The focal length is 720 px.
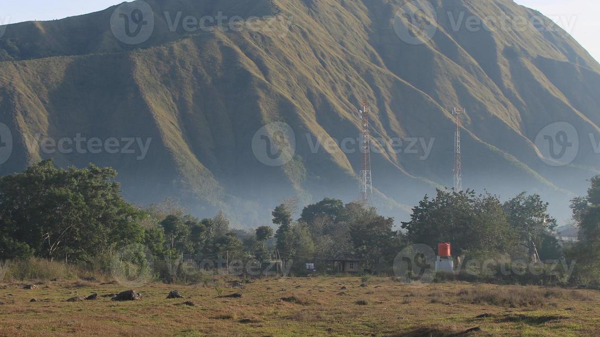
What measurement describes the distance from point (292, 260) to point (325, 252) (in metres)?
4.87

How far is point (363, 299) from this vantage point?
35687 millimetres

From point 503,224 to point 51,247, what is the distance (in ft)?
126

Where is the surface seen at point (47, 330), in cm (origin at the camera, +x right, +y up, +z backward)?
(-721, -465, -2003)

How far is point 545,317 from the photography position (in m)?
26.9

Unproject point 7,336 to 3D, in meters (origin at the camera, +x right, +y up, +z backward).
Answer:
(-7.61, -4.38, -18.15)

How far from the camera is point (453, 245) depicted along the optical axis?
6424 cm

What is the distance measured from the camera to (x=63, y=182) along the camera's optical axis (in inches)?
2008

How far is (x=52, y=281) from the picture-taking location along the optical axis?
137ft

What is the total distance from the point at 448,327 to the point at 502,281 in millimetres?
30533

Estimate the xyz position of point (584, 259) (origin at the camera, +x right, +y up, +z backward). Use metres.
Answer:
(20.79, -6.63, -54.50)

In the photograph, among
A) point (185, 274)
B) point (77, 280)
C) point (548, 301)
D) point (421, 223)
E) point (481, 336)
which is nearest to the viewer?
point (481, 336)

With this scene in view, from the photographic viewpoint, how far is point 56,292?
35561mm

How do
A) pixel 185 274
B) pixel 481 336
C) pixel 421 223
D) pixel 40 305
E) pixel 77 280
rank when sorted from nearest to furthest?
pixel 481 336 → pixel 40 305 → pixel 77 280 → pixel 185 274 → pixel 421 223

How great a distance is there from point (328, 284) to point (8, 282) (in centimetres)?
2100

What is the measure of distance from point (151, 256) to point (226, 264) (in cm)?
1967

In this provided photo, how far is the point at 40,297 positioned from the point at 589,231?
51.2 meters

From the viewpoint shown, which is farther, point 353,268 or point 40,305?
point 353,268

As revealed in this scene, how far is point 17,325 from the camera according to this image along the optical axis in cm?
2100

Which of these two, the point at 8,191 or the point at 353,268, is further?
the point at 353,268

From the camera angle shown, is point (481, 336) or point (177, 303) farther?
point (177, 303)

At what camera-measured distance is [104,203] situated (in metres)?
51.3

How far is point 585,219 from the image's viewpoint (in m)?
76.6
